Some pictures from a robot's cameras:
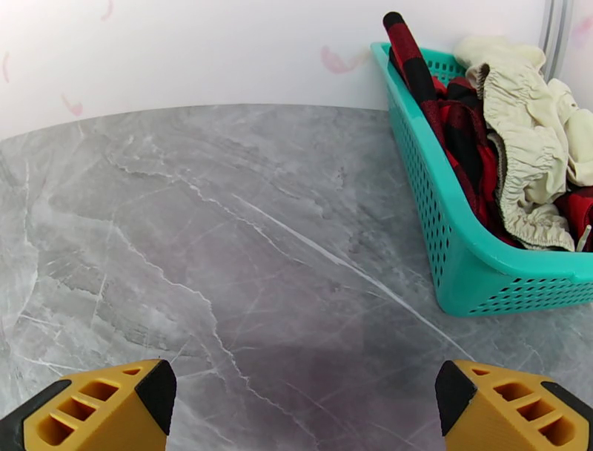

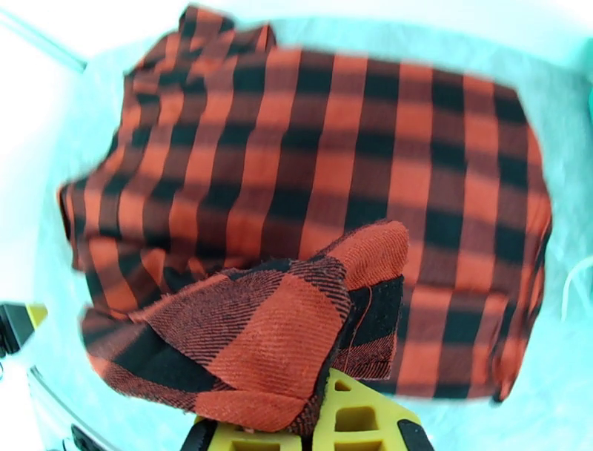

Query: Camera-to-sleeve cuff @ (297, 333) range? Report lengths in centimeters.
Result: 5.8 centimeters
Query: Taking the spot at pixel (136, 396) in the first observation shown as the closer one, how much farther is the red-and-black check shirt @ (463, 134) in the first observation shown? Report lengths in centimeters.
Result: 12.0 centimeters
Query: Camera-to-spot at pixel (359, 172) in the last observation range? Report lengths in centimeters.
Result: 31.3 centimeters
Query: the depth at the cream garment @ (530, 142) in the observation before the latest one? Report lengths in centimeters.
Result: 15.0 centimeters
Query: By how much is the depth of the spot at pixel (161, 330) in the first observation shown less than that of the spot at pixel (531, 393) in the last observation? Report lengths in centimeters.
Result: 5.4 centimeters
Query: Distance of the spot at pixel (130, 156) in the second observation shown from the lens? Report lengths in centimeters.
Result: 38.3 centimeters
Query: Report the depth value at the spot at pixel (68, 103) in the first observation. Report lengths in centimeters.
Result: 41.2 centimeters
